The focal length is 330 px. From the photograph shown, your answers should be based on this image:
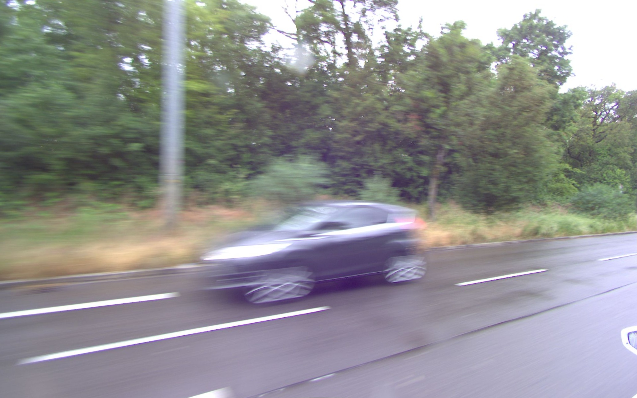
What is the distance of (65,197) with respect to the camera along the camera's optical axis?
11554 mm

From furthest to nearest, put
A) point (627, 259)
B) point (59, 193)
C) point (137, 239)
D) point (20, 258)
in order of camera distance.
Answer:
1. point (59, 193)
2. point (627, 259)
3. point (137, 239)
4. point (20, 258)

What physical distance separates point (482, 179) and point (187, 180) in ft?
41.0

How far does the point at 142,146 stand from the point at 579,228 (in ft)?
67.7

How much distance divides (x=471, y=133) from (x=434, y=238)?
8.35 m

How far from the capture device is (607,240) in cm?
1277

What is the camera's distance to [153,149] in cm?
1407

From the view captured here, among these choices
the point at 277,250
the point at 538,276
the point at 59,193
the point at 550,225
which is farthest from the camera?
the point at 550,225

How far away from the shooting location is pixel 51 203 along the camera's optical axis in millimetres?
10932

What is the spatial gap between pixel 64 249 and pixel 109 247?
1.17 metres

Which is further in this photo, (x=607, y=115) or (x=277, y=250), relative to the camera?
(x=607, y=115)

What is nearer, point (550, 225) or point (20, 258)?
point (20, 258)

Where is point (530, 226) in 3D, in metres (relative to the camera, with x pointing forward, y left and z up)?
(13.72, -8.80, -1.02)

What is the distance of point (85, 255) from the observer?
236 inches

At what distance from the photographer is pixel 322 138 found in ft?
65.1

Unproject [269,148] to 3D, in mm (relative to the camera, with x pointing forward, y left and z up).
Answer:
(19837, 3093, 3083)

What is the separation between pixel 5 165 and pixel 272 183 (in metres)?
9.03

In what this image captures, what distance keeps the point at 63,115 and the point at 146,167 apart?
3209mm

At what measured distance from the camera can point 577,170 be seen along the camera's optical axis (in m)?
40.2

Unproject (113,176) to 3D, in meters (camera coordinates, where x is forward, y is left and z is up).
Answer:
(13.01, 8.25, 0.94)

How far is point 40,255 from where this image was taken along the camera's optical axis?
18.1ft

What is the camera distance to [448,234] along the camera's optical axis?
10739mm
